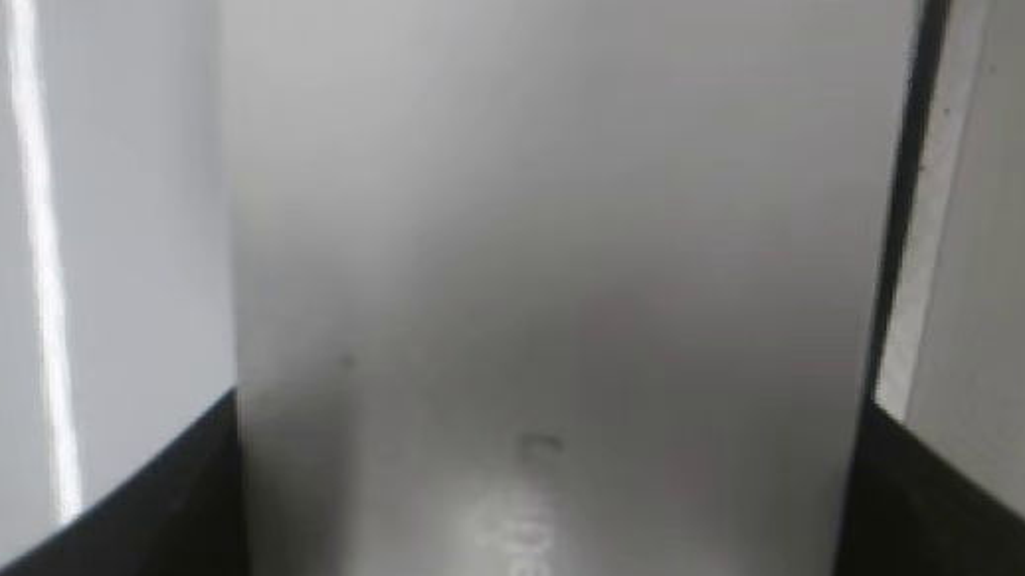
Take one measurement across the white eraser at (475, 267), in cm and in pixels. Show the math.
Real size: about 6.0 cm
Edges: (234, 267), (879, 267)
Apparent size = 879 - 234 = 645 px
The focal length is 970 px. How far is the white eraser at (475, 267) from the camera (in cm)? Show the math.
Distance from the camera = focal length * real size / apparent size = 970 * 6.0 / 645 = 9.0 cm
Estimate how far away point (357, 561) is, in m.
0.096
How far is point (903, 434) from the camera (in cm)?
10.0
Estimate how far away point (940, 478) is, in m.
0.092
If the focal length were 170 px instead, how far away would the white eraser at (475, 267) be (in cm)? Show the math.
Distance from the camera = focal length * real size / apparent size = 170 * 6.0 / 645 = 1.6 cm
